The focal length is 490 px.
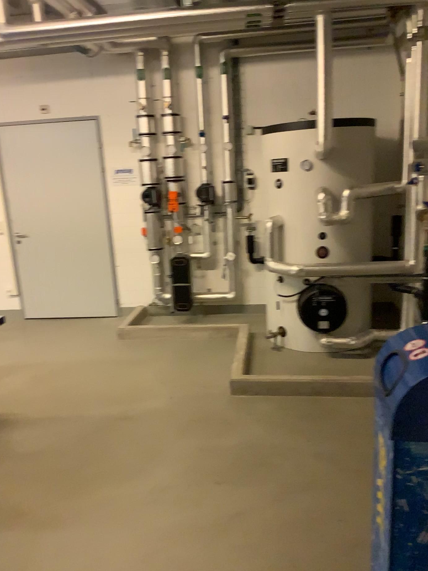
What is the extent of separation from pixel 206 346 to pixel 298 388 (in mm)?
1311

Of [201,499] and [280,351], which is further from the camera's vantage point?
[280,351]

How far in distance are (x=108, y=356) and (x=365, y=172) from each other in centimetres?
276

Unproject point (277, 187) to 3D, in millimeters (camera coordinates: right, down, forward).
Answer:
(541, -836, 4181)

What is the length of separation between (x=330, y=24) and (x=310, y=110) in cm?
61

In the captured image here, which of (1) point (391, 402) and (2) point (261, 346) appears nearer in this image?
(1) point (391, 402)

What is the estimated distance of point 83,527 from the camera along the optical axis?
237 cm

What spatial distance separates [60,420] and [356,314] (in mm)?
2582

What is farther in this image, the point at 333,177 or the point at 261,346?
the point at 261,346

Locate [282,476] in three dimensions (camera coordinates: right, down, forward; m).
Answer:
(0.37, 1.03, 2.67)

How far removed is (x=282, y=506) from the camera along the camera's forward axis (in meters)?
2.44

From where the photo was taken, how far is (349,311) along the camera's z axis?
434cm

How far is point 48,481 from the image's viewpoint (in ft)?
8.98

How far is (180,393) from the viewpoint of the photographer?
3.74m

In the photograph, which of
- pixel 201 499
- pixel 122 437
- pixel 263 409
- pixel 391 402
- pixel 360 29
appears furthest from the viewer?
pixel 360 29

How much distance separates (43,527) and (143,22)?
3373mm

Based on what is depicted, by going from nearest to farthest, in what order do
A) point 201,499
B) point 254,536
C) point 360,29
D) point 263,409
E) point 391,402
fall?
1. point 391,402
2. point 254,536
3. point 201,499
4. point 263,409
5. point 360,29

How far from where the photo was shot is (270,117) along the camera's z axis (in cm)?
403

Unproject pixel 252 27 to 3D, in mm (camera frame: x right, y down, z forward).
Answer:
(292, -1967, 3738)

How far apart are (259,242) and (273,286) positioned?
1.44 feet

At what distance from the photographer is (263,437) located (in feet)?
10.0

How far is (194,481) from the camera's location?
8.78 ft

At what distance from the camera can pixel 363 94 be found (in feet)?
13.7
